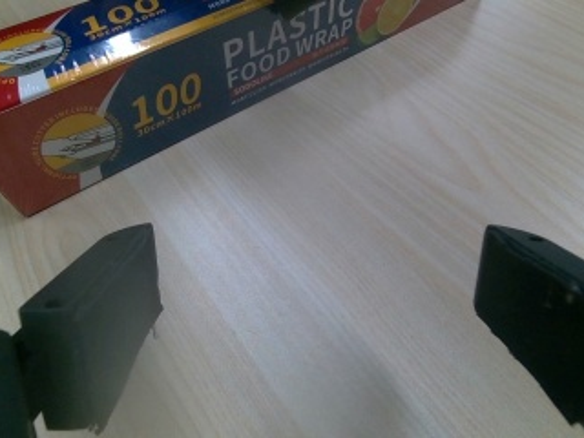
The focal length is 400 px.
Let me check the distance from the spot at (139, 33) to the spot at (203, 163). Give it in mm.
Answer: 62 mm
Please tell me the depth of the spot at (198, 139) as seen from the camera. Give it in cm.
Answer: 20 cm
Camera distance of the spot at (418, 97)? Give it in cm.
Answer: 23 cm
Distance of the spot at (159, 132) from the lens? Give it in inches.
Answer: 7 in
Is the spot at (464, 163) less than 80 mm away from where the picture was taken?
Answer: No
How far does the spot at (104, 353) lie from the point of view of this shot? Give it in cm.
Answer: 7 cm
